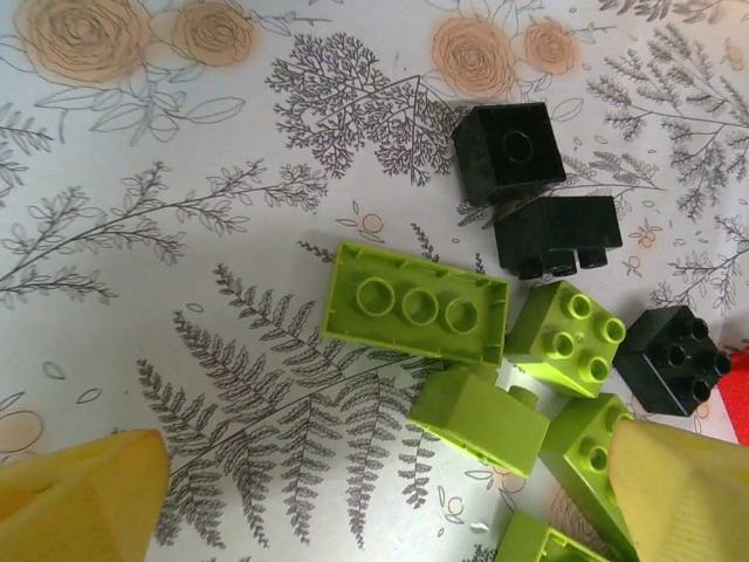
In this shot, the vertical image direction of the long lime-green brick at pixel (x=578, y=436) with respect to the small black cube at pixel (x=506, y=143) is down.
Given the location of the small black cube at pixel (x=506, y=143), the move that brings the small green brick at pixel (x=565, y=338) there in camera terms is 0.019 m to the left, 0.070 m up and 0.008 m forward.
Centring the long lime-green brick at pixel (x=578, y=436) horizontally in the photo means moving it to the left.
